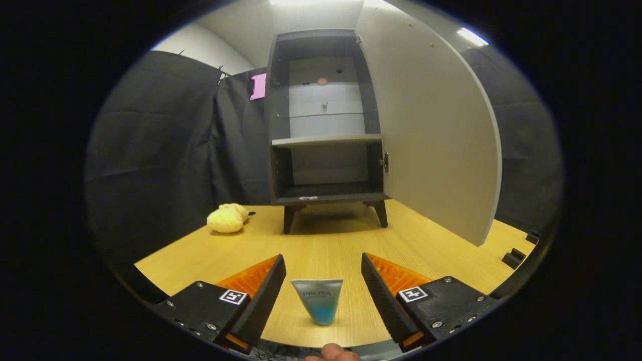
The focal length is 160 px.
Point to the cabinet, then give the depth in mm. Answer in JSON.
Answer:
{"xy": [326, 125], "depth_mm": 681}

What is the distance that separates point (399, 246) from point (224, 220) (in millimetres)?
548

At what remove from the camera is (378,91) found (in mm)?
387

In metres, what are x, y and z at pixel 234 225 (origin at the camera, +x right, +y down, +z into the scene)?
(-0.310, 0.151, 0.491)

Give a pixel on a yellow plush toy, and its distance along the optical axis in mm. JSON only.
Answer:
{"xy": [227, 218], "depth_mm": 485}

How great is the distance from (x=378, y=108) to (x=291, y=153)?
42.6 cm

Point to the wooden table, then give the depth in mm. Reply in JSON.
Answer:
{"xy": [451, 250], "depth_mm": 280}

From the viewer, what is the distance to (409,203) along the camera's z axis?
1.074 ft

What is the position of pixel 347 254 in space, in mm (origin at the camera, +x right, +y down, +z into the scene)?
(52, 181, 354)

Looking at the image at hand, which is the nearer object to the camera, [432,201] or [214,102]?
[432,201]

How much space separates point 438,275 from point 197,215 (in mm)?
1109

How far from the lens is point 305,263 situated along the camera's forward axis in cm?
32.0

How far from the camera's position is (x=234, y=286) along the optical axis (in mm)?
77

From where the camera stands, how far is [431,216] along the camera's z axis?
0.798ft

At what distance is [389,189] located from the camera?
0.434 metres

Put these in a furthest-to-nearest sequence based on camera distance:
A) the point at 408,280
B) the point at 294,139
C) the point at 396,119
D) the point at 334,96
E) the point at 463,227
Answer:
1. the point at 334,96
2. the point at 294,139
3. the point at 396,119
4. the point at 463,227
5. the point at 408,280

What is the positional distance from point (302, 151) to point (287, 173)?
0.468 ft

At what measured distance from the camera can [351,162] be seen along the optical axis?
0.703 m

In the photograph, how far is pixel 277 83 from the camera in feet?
1.536

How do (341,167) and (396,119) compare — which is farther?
(341,167)
